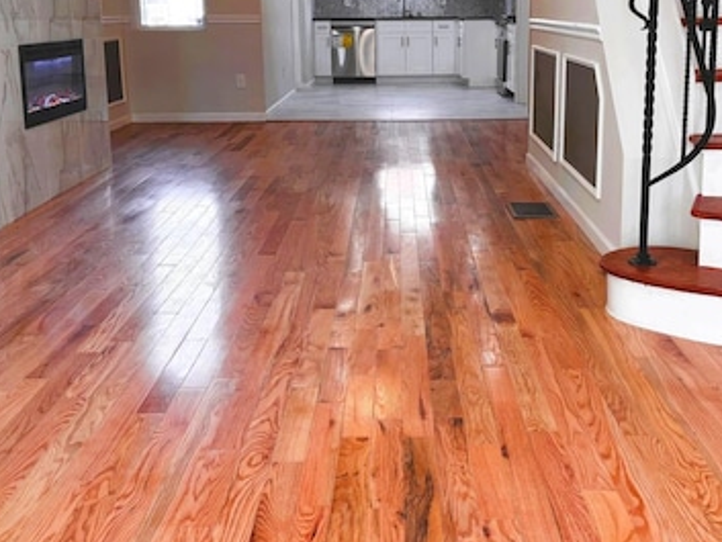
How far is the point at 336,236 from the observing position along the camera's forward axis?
4.40m

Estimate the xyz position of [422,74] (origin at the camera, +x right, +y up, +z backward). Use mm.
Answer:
(863, 2766, -12771)

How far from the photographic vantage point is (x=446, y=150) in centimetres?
684

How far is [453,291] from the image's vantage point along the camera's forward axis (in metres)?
3.54

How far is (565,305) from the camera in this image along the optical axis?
3342 mm

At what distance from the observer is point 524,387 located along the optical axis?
267cm

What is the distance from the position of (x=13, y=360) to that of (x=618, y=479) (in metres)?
1.87

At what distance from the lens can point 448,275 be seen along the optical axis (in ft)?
12.3

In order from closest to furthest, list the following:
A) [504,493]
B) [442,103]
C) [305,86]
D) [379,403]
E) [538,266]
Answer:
[504,493]
[379,403]
[538,266]
[442,103]
[305,86]

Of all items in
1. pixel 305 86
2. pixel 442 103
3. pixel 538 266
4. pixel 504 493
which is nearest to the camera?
pixel 504 493

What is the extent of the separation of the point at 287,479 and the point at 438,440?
404 millimetres

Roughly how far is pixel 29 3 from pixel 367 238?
2.32 meters

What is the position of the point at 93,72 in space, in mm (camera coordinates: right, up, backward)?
(-1704, 1267, -5885)

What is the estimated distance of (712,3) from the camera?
2.91 meters

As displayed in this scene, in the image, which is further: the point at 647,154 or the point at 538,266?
the point at 538,266

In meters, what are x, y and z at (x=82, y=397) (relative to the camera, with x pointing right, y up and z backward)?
(-0.78, -0.35, -2.68)

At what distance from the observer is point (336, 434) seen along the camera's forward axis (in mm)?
2411

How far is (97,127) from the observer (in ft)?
19.7

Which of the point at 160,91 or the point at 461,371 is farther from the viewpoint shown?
the point at 160,91

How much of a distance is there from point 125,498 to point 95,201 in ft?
11.2

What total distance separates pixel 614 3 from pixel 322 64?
30.1ft

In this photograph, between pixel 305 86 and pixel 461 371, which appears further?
pixel 305 86

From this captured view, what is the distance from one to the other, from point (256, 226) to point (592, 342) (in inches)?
83.9
